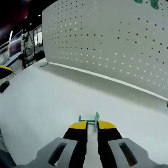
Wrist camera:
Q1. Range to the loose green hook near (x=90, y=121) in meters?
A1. The camera sees the loose green hook near (x=90, y=121) at a depth of 0.142 metres.

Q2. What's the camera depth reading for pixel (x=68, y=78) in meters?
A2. Seen from the camera, pixel (x=68, y=78) lies at a depth of 0.279 metres.

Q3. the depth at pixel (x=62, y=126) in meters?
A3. In camera coordinates, pixel (x=62, y=126) has a depth of 0.136 metres.

